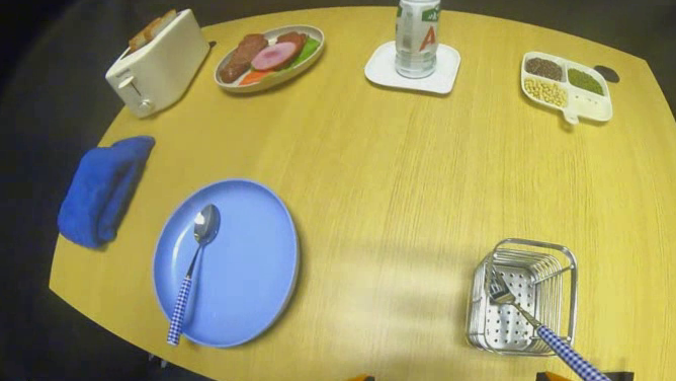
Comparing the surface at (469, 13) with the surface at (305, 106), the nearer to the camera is the surface at (305, 106).
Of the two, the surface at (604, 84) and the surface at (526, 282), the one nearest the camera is the surface at (526, 282).
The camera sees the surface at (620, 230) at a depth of 280 mm.
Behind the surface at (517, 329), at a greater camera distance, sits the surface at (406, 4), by 83 mm.
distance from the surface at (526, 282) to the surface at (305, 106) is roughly 400 mm
